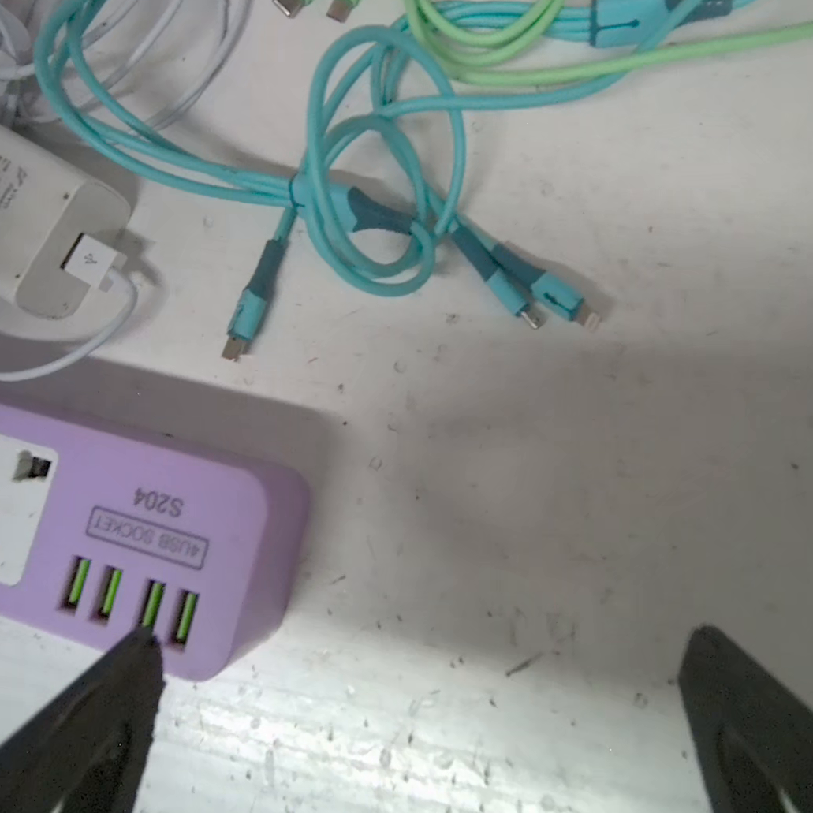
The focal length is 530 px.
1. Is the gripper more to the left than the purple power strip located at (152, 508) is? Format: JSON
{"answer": false}
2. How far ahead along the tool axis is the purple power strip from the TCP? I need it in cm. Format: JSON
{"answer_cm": 4.5}
